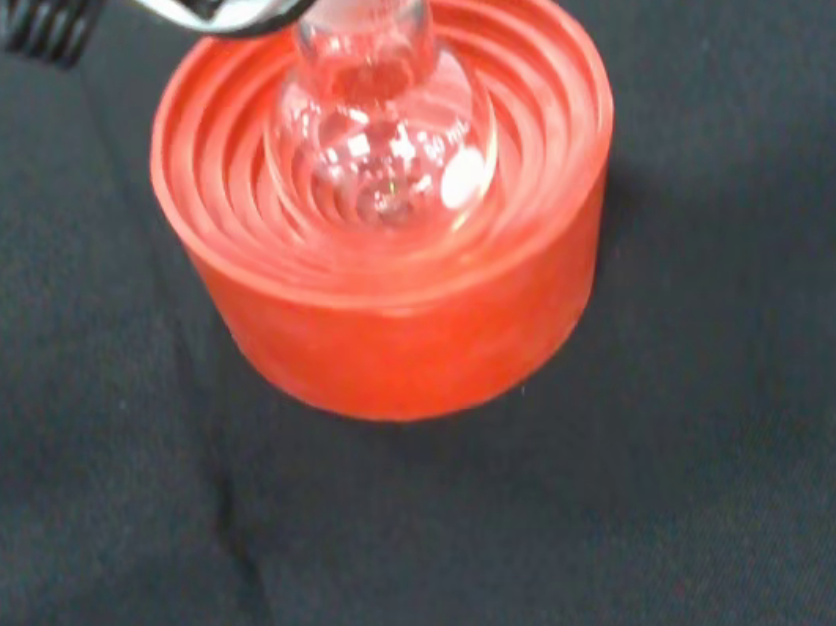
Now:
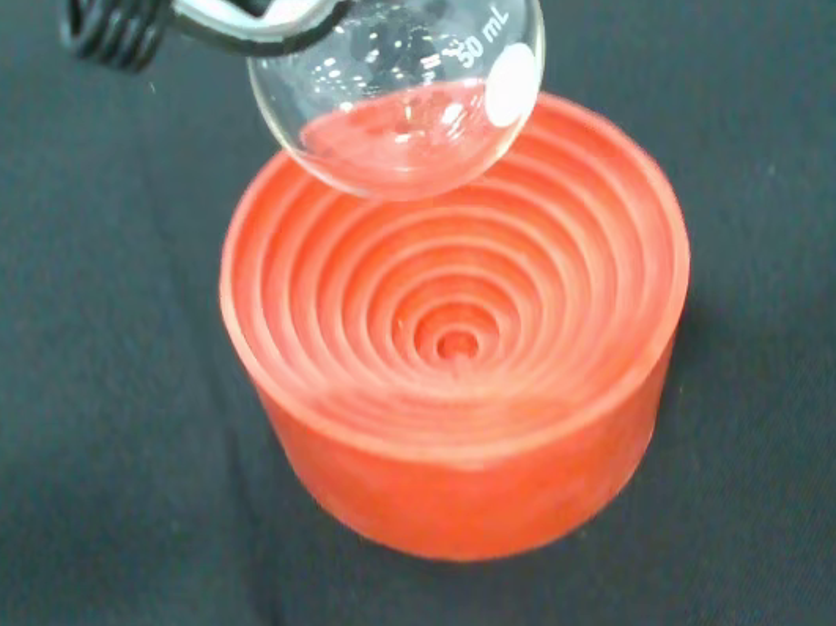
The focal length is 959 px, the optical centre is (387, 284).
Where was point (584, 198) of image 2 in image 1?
[511, 58]
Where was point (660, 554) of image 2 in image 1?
[596, 403]
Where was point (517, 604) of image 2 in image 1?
[459, 458]
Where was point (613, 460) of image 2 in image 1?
[545, 310]
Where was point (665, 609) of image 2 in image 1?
[601, 453]
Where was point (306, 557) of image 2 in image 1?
[254, 428]
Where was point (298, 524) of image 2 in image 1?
[245, 398]
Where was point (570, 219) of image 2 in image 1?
[498, 80]
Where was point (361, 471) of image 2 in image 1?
[296, 326]
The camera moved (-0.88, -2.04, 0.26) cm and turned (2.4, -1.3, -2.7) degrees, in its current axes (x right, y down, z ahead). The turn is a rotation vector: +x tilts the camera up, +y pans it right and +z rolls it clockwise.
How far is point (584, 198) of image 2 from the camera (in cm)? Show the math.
Match in image 1: (511, 58)
Lens distortion: small
Without the rotation = (511, 58) rotated by (-2.4, 1.3, 2.7) degrees = (542, 106)
Shift in y = 106 - 198 = -92 px
Pixels from centre = 106 - 284 = -178 px
Depth = (focal length · move down - pixels from centre · move ahead) / shift = (959 · (-2.04) - (-178) · 0.26) / (-92) = (-1956.36 - (-46.28)) / (-92) = -1910.08 / (-92) = 20.8 cm
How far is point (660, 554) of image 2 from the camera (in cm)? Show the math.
Match in image 1: (596, 403)
Lens distortion: small
Without the rotation = (596, 403) rotated by (-2.4, 1.3, 2.7) degrees = (613, 455)
Shift in y = 455 - 554 = -99 px
Pixels from centre = 455 - 284 = 171 px
Depth = (focal length · move down - pixels from centre · move ahead) / shift = (959 · (-2.04) - 171 · 0.26) / (-99) = (-1956.36 - 44.46) / (-99) = -2000.82 / (-99) = 20.2 cm
